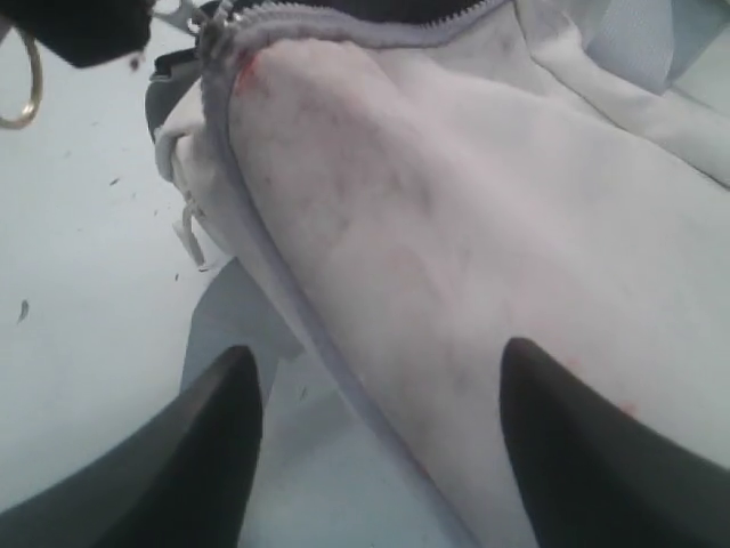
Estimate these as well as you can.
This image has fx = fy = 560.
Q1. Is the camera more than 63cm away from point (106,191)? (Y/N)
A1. N

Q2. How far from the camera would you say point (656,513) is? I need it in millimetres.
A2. Approximately 61mm.

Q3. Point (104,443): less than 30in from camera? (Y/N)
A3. Y

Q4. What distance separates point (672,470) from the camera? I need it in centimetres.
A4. 7.0cm, roughly.

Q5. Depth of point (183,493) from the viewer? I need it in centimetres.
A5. It's about 8.0cm away.

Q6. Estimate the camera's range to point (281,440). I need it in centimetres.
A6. Maybe 28.8cm.

